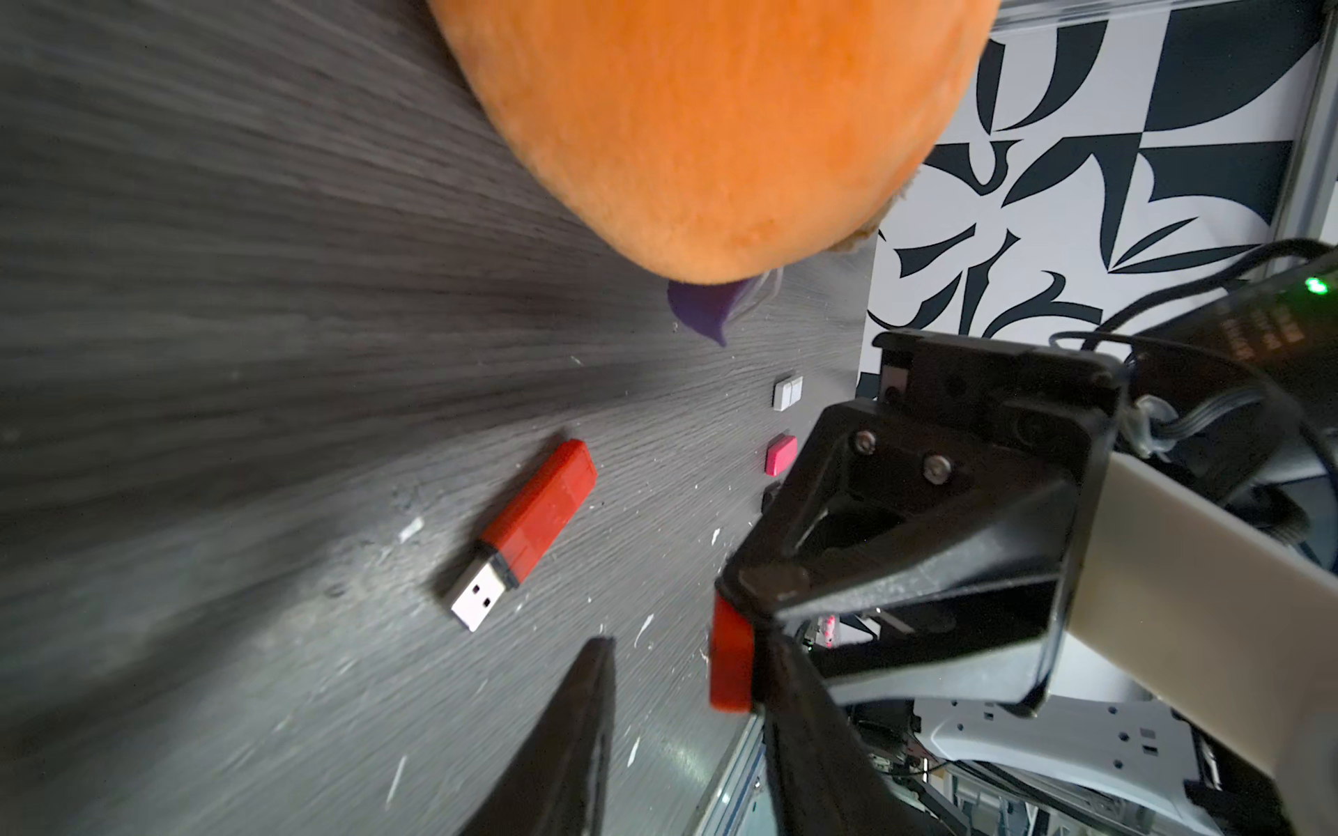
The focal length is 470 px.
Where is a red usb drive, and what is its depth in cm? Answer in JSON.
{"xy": [527, 527], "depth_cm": 12.3}
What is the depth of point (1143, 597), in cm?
11.2
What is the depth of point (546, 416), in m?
0.13
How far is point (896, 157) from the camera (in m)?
0.08
